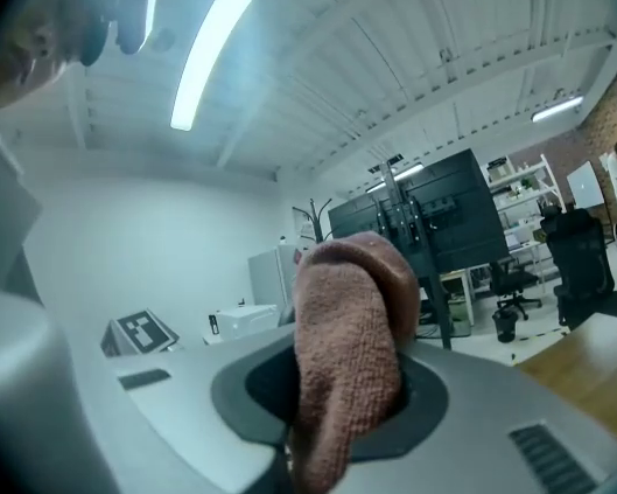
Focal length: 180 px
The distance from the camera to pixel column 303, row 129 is 1.993m.
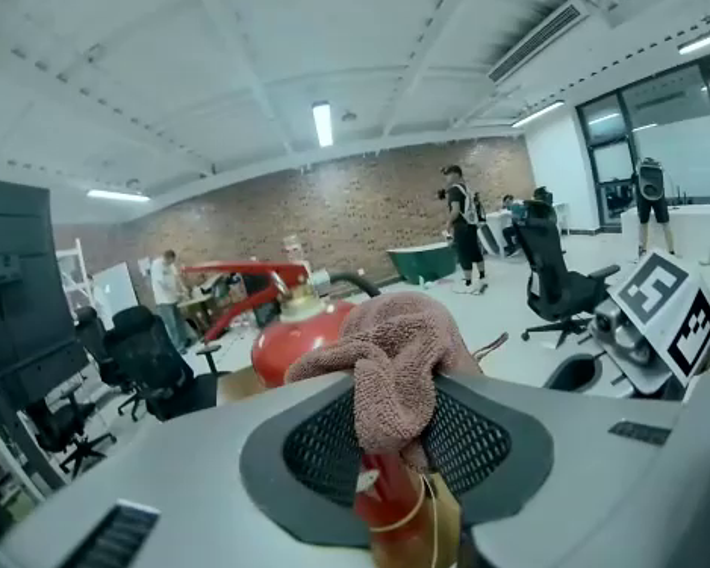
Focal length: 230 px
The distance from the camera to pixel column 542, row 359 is 1.348m.
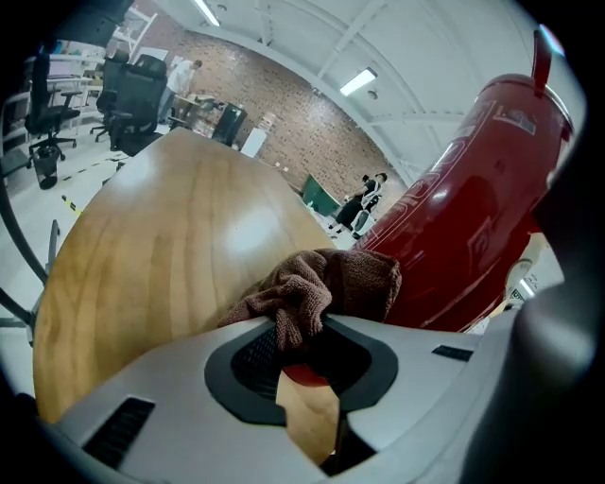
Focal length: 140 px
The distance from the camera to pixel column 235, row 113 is 2.284m.
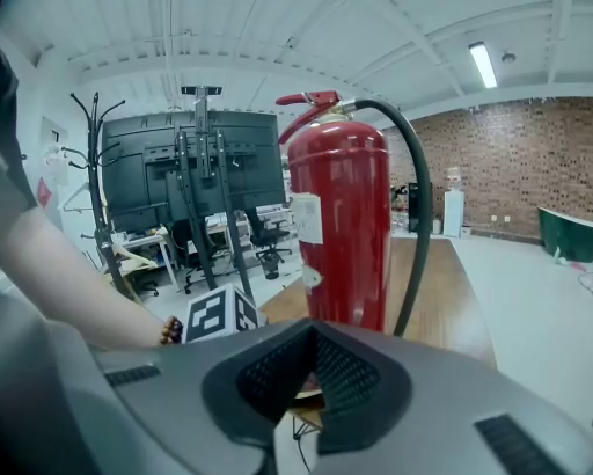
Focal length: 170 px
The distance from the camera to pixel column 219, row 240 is 2.800m.
